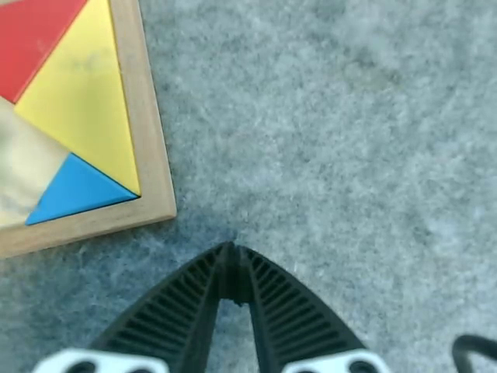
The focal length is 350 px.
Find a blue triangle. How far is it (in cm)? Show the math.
Position in the image: (80, 188)
Endpoints: (68, 156), (81, 211)
Size in pixels = √((81 - 68)² + (211 - 156)²) = 57 px
Real size ≈ 2.3 cm
Depth = focal length × real size / size in pixels = 350 × 2.3 / 57 = 14.1 cm
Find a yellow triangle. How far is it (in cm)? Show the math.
Position in the image: (73, 100)
Endpoints: (17, 113), (123, 95)
Size in pixels = √((123 - 17)² + (113 - 95)²) = 108 px
Real size ≈ 4.6 cm
Depth = focal length × real size / size in pixels = 350 × 4.6 / 108 = 14.9 cm
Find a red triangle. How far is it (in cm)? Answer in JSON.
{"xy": [33, 25], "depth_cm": 15.0}
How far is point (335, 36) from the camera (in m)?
0.141
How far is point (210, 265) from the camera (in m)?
0.112
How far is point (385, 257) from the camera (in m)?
0.127
